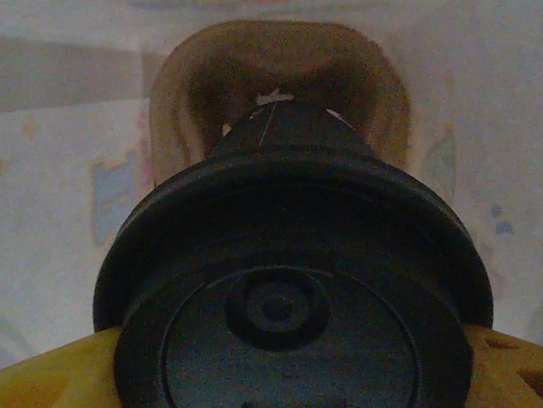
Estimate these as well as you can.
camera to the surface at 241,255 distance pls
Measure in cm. roughly 6.4 centimetres
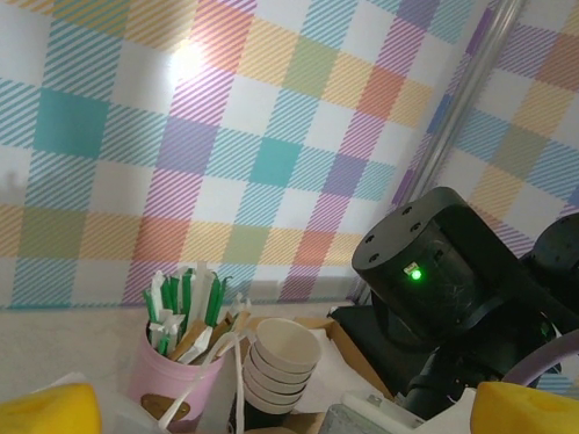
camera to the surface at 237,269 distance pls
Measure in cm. roughly 91.7 centimetres
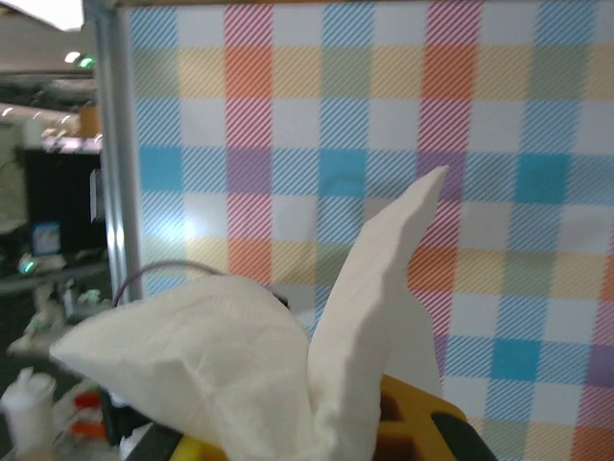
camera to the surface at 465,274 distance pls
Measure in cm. roughly 69.9 centimetres
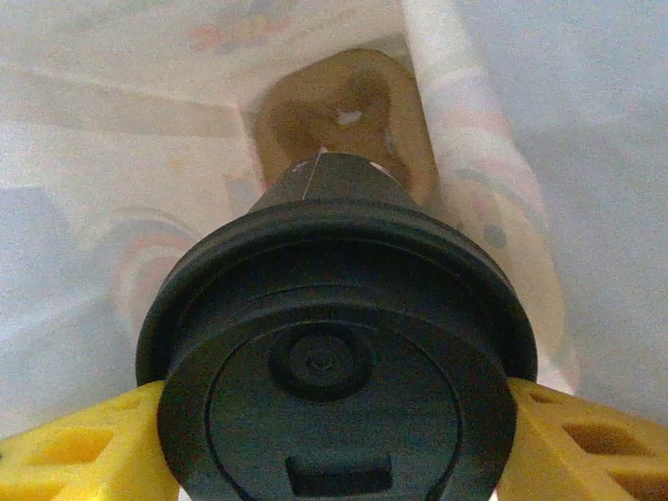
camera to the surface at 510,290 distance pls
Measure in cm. roughly 8.1 centimetres
